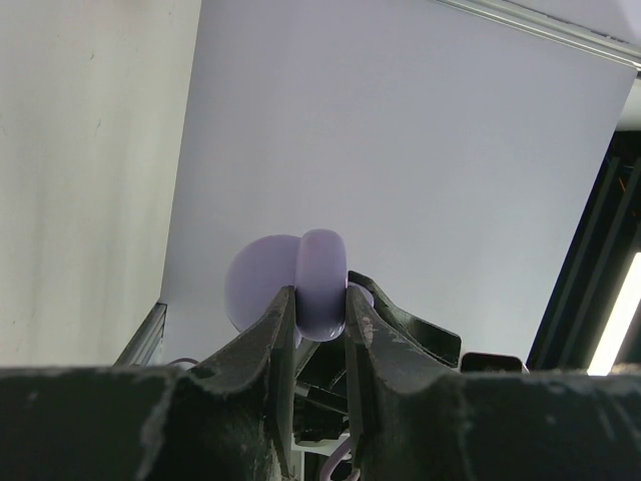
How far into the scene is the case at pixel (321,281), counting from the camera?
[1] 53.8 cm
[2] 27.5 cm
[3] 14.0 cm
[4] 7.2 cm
3
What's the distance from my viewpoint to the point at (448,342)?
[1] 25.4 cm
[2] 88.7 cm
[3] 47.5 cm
1
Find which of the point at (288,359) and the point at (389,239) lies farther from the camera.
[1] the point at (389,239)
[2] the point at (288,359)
1
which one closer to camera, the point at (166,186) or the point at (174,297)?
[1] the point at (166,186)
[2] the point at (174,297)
1
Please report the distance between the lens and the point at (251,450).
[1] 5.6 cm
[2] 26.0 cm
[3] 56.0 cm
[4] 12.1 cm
1
